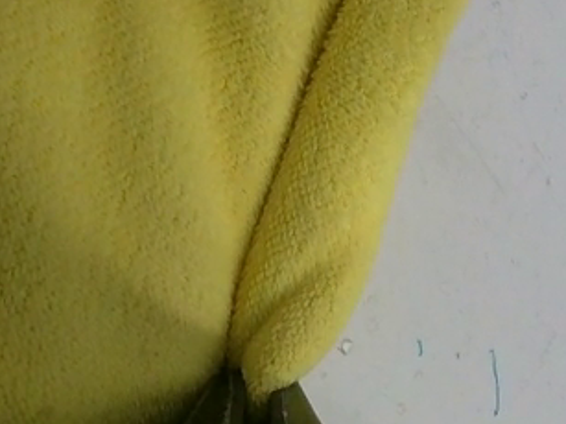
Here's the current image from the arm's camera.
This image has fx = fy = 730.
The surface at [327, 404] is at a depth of 17.7 centimetres.
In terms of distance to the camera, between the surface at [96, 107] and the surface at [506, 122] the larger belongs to the surface at [506, 122].
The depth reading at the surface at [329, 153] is 15.5 centimetres.
